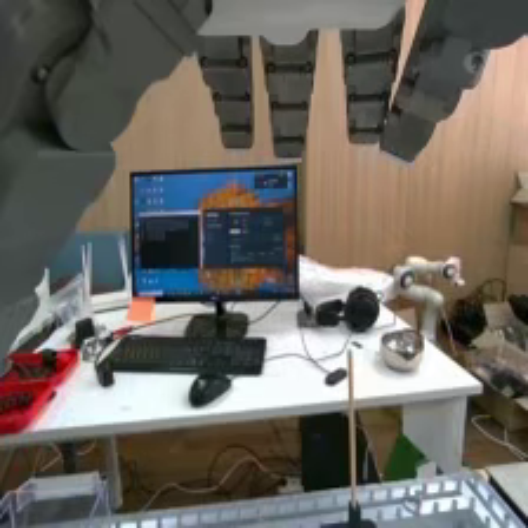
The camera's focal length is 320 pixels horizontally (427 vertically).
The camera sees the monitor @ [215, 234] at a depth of 104.0 cm.
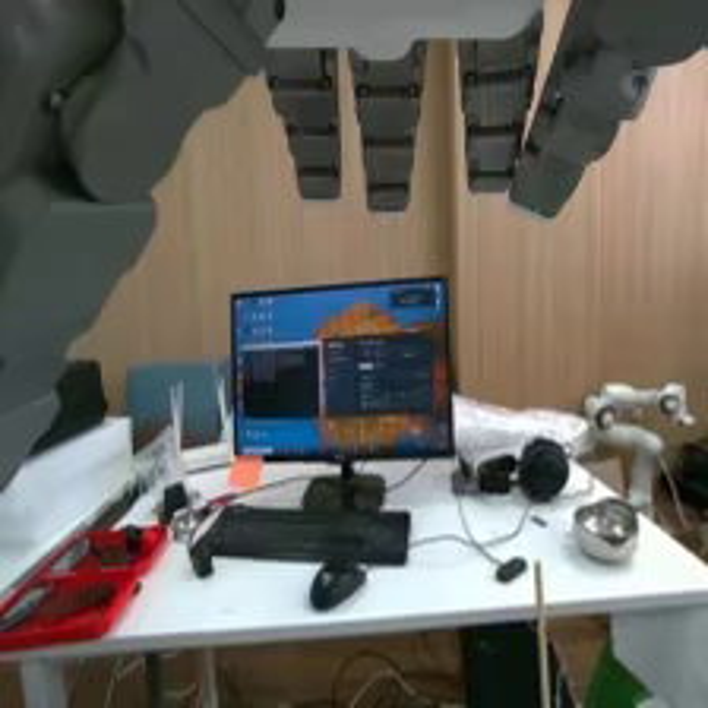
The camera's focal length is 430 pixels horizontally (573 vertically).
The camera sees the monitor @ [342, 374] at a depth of 105.7 cm.
